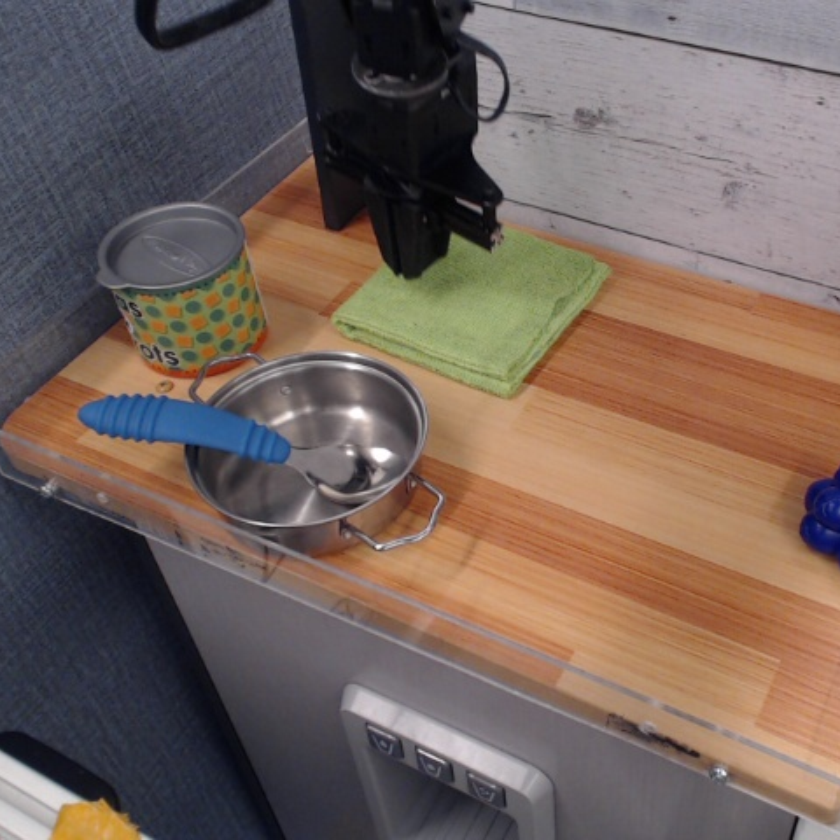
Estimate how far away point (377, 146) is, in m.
0.478
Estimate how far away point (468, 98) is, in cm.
47.9
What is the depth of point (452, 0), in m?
0.430
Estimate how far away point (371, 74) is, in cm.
44.5
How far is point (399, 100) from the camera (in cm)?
44.1
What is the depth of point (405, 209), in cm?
49.0
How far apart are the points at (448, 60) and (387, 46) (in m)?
0.033
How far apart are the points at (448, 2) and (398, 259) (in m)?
0.141
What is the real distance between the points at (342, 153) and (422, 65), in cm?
9.1
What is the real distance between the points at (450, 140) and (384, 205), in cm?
4.5
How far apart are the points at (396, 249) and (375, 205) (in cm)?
2.9
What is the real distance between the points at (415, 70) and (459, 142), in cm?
5.6
